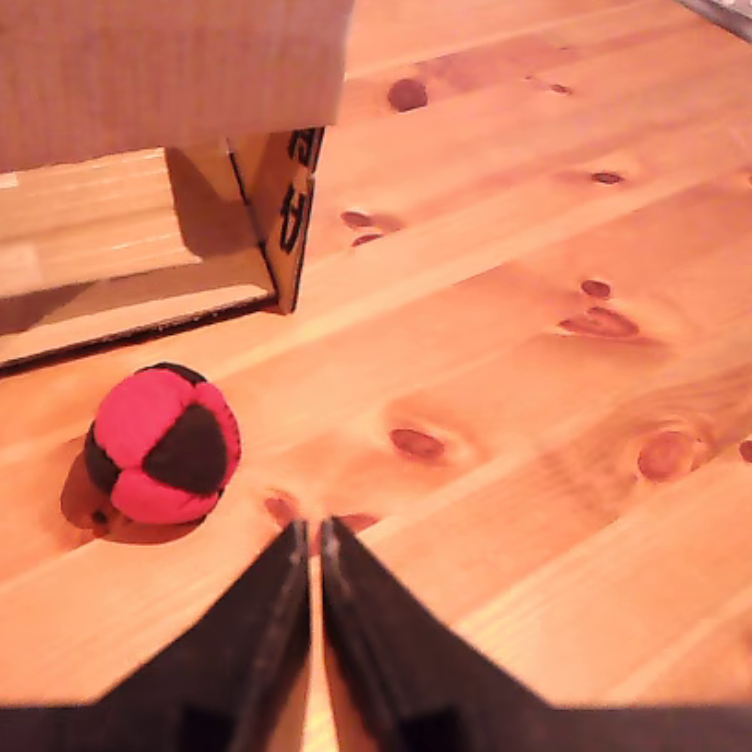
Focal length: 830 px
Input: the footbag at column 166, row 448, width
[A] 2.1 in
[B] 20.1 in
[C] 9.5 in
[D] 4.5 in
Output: A
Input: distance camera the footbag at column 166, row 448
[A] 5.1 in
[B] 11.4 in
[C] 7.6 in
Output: B
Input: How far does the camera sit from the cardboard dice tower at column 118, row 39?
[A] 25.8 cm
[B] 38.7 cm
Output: A
